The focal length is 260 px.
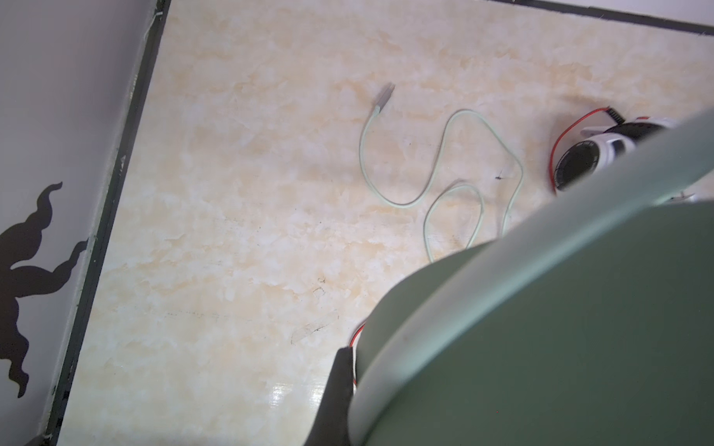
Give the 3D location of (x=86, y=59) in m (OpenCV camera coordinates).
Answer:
(-0.373, -0.210, 0.351)

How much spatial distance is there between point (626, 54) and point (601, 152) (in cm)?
27.1

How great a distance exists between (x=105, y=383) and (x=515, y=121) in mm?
655

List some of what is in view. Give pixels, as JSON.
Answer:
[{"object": "green cable", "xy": [437, 159]}]

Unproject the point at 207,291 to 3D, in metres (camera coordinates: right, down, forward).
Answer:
(-0.198, 0.084, 0.347)

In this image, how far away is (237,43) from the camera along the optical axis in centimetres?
39.5

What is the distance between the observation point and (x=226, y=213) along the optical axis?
0.361 metres

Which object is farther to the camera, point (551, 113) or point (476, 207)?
point (551, 113)

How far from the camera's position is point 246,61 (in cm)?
39.2

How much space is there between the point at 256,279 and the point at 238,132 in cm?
20.0

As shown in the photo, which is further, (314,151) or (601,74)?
(601,74)

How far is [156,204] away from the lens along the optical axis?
0.357 meters

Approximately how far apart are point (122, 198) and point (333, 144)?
0.299 meters

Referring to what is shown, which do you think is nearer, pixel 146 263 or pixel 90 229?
pixel 146 263

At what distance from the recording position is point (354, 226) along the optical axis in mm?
369

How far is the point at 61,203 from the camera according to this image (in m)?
0.349

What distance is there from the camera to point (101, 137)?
38.6cm

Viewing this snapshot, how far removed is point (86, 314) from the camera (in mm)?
339
